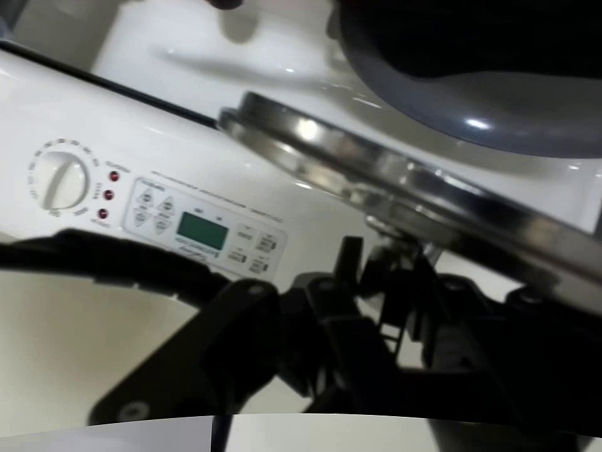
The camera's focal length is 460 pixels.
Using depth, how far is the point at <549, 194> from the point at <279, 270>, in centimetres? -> 24.5 cm.
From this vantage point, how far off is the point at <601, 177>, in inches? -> 15.9 in.
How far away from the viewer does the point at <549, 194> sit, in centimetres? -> 40.9 cm.
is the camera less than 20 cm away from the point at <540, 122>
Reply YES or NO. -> NO.
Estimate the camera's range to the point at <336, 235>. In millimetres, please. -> 389 mm.
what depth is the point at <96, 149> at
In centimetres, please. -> 40.5 cm.
